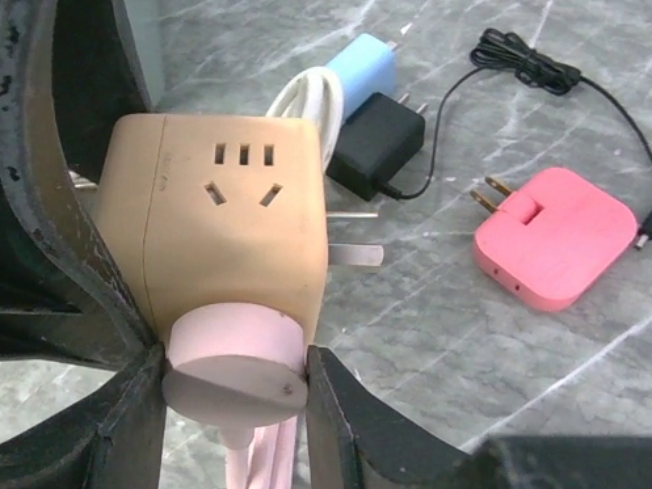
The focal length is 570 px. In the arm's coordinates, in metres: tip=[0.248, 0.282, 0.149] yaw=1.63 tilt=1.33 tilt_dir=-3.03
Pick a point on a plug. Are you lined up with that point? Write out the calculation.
Plug: pixel (382, 133)
Spot straight below the gripper: (241, 359)
Error right in the picture ≈ 0.047 m
Error up in the picture ≈ 0.162 m
Picture right, in the arm's axes = (cos(yaw), sin(yaw)) = (cos(1.63), sin(1.63)) = (-0.059, 0.998)
Picture up, in the arm's axes = (-sin(yaw), cos(yaw)) = (-0.998, -0.059)
Move = error right × picture right + error up × picture up = 0.047 × (-0.059, 0.998) + 0.162 × (-0.998, -0.059) = (-0.164, 0.037) m
Target = tip + move = (0.248, 0.282) + (-0.164, 0.037) = (0.084, 0.319) m
Distance to move = √((-0.164)² + 0.037²) = 0.168 m
Lined up (within 0.02 m)? 0.168 ≥ 0.02, so no
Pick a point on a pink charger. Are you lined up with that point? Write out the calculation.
Pink charger: pixel (556, 232)
Spot straight below the gripper: (241, 359)
Error right in the picture ≈ 0.123 m
Error up in the picture ≈ 0.097 m
Picture right, in the arm's axes = (cos(yaw), sin(yaw)) = (cos(1.63), sin(1.63)) = (-0.059, 0.998)
Picture up, in the arm's axes = (-sin(yaw), cos(yaw)) = (-0.998, -0.059)
Move = error right × picture right + error up × picture up = 0.123 × (-0.059, 0.998) + 0.097 × (-0.998, -0.059) = (-0.104, 0.117) m
Target = tip + move = (0.248, 0.282) + (-0.104, 0.117) = (0.144, 0.399) m
Distance to move = √((-0.104)² + 0.117²) = 0.157 m
Lined up (within 0.02 m)? 0.157 ≥ 0.02, so no
